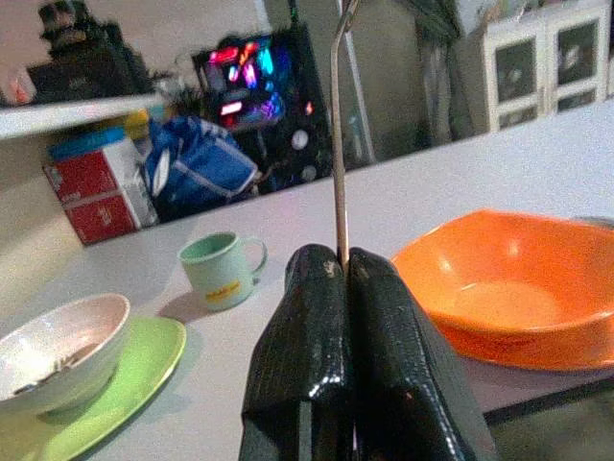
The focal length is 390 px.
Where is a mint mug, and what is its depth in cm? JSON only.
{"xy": [219, 270], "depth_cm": 44.9}
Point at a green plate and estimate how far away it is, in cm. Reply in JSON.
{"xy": [135, 374], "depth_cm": 38.7}
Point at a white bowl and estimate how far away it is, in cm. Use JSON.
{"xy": [58, 346], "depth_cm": 41.5}
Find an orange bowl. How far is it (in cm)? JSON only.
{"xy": [518, 288], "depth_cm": 35.7}
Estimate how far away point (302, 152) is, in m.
1.15
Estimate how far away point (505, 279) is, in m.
0.37
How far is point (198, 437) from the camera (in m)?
0.31
